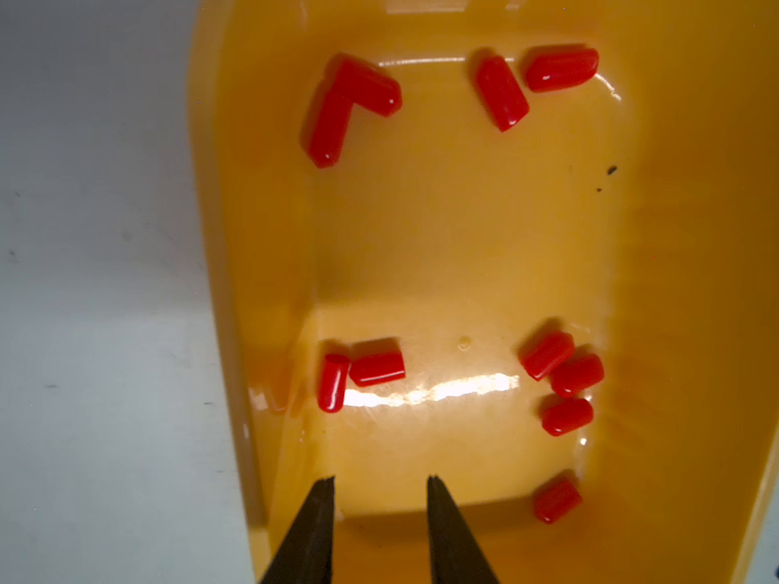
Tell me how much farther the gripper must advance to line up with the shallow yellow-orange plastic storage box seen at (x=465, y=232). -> around 7.7 cm
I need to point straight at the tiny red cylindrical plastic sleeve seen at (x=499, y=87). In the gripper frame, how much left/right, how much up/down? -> right 4.4 cm, then up 9.6 cm
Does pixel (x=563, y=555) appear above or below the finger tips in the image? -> below
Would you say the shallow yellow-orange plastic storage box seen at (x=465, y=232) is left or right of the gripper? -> right
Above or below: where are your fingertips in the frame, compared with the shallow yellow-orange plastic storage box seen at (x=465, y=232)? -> below
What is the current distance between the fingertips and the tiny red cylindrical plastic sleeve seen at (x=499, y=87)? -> around 13.4 cm
